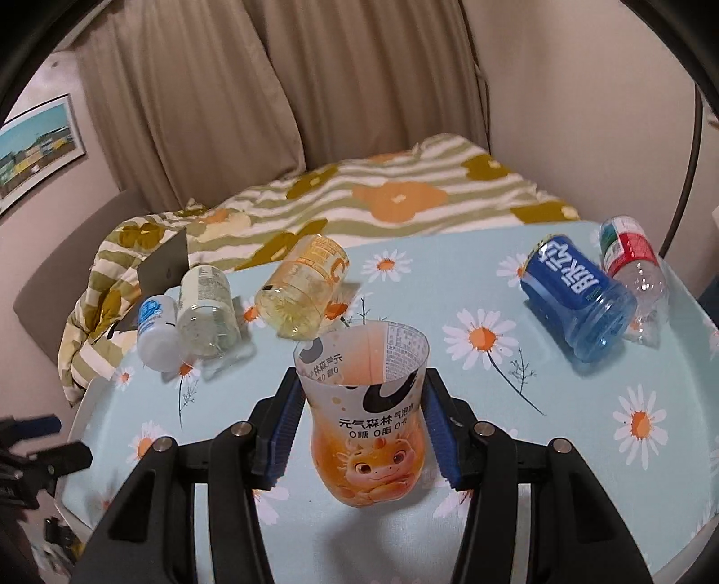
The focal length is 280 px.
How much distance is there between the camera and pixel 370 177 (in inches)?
37.73

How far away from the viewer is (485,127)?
1099mm

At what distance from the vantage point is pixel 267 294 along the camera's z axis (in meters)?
0.207

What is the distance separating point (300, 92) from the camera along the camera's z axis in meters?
1.044

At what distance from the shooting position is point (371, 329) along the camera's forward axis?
0.446ft

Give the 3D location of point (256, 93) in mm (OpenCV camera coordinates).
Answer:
(-512, -1050, 983)

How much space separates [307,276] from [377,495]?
0.553 feet

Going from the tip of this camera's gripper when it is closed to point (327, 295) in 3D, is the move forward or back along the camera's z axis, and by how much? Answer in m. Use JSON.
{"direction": "forward", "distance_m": 0.106}

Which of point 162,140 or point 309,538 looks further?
point 162,140

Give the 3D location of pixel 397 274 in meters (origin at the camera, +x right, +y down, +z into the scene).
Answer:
(0.037, -0.032, 0.278)

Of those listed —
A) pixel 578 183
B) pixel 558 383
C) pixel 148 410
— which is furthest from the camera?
pixel 578 183

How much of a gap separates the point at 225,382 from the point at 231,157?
1.474 meters

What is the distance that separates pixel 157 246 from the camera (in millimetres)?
926

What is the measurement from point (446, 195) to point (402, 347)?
770 millimetres

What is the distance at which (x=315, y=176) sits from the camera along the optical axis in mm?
1170

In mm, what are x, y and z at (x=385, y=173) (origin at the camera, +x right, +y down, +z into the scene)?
(99, -528, 1001)

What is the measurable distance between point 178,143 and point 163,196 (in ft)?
1.157

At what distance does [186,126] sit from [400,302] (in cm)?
165.6

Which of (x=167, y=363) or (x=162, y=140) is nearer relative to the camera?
(x=167, y=363)

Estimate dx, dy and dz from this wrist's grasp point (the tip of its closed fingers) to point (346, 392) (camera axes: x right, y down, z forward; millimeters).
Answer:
(-6, -8, -40)

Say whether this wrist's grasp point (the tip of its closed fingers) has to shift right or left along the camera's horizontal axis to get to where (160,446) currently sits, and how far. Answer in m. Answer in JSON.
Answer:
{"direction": "left", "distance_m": 0.062}

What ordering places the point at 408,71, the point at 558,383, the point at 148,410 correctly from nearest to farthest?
the point at 558,383
the point at 148,410
the point at 408,71

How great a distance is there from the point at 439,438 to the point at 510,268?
224 millimetres

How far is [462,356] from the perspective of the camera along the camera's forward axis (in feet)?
0.639

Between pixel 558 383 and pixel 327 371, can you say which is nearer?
pixel 327 371

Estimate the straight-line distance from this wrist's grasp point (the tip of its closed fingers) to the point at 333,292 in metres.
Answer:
0.125

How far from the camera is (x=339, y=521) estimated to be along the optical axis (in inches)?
5.08
